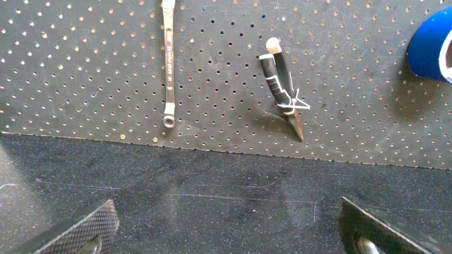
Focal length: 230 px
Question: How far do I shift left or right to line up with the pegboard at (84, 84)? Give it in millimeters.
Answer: 215 millimeters left

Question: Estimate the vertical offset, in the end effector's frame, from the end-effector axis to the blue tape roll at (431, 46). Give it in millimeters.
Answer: 39 millimeters up

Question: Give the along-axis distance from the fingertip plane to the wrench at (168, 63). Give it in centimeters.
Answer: 23.9 centimeters

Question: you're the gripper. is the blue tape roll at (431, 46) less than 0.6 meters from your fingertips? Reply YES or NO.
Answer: YES

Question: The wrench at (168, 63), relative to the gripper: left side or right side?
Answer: Left

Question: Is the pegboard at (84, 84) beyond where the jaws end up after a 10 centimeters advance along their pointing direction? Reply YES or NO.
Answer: YES

